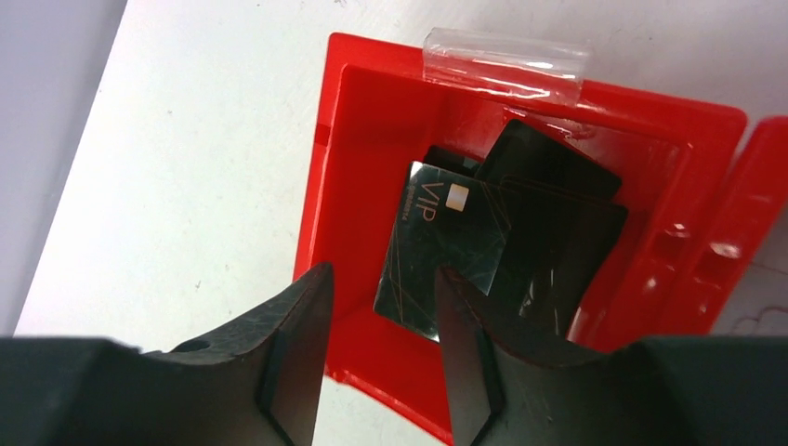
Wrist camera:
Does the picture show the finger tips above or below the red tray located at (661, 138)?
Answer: The finger tips appear below the red tray located at (661, 138) in the picture.
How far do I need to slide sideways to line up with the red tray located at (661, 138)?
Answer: Best guess: 6.7 centimetres right.
